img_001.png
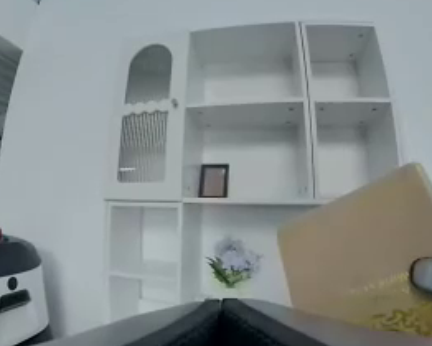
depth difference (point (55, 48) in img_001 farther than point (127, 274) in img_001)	593 millimeters
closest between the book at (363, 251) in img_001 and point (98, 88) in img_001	The book at (363, 251) in img_001
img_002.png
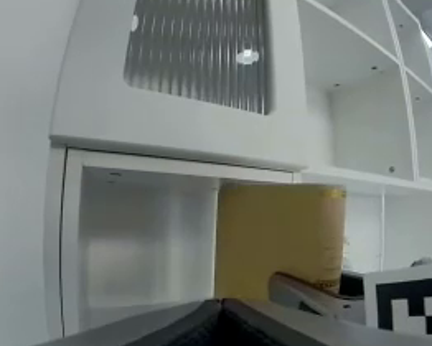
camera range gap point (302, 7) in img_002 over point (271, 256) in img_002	160 millimeters
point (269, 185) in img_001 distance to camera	967 millimeters
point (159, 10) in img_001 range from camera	1247 millimeters
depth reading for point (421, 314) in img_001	138 millimeters
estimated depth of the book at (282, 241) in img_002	237 millimeters
